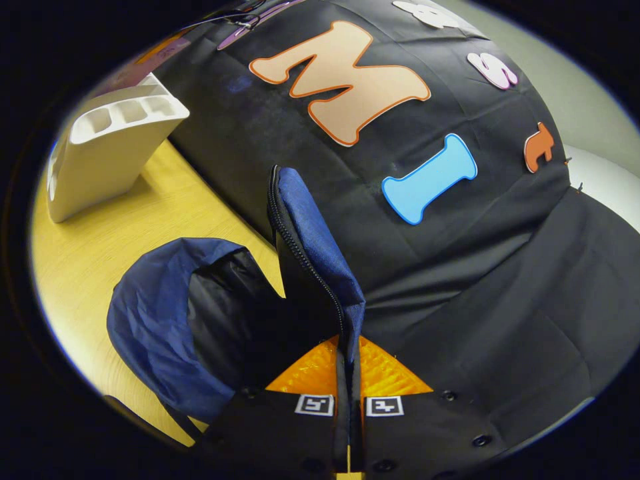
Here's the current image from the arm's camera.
Estimate how far from the lens the point at (407, 305) is. No need to be exact.

71 centimeters

So is the point at (529, 289) further from the camera than 30 centimeters, would you say? Write 1 for yes and 0 for no.

1

Between the point at (407, 305) and the point at (301, 103), how far is it? No need to be exact.

81 centimeters

What's the distance to the point at (301, 103) from the camera position? No need to be exact.

41 centimeters

Compared with the point at (483, 377), is the point at (315, 279) farther from the camera? Write 1 for yes and 0 for no.

0

Find the depth of the point at (445, 135). No need to be exact.

42 centimeters

